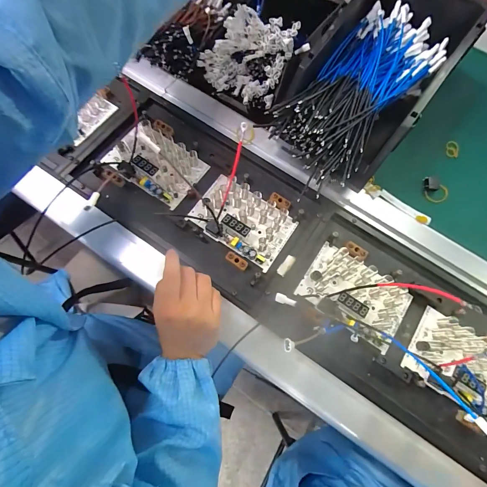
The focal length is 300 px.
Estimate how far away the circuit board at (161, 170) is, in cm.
43.8
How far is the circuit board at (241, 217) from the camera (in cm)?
41.6
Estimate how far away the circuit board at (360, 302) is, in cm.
39.0
